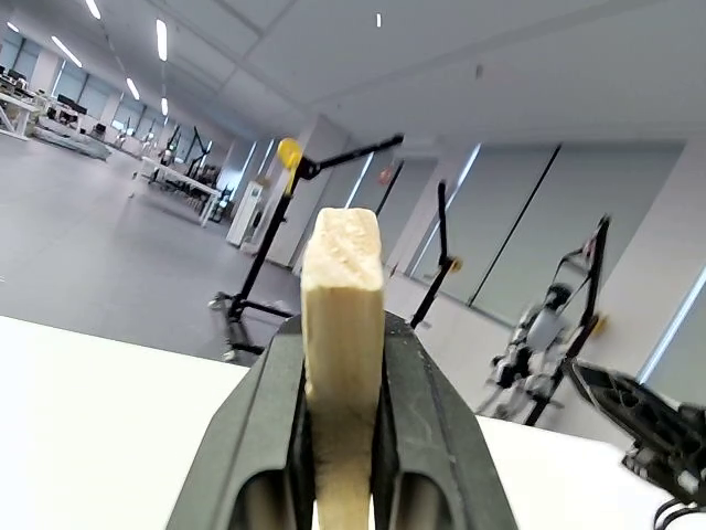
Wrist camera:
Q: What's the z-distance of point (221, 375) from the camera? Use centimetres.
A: About 46.2 cm.
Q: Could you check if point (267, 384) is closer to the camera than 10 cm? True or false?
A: True.
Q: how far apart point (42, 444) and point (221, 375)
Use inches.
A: About 8.4 in.
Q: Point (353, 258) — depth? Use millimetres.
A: About 61 mm.
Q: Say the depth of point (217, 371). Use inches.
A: About 18.4 in.
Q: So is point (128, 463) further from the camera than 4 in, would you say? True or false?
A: True.
